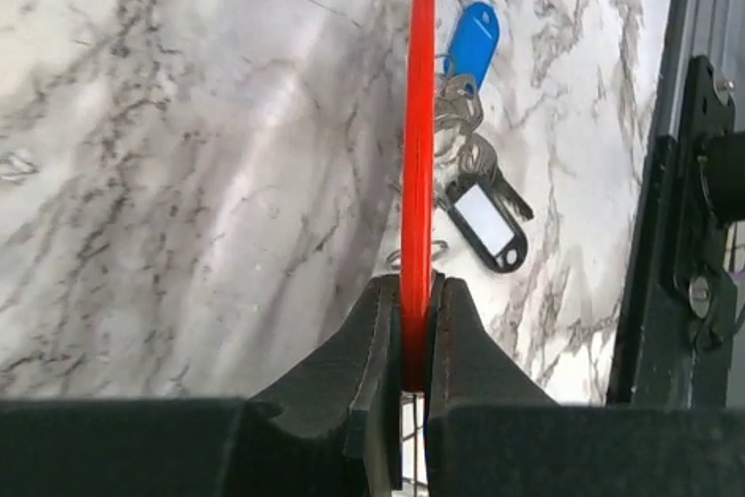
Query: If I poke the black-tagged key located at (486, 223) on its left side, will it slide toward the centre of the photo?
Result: No.
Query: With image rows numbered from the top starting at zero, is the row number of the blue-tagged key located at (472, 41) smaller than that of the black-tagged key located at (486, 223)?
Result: Yes.
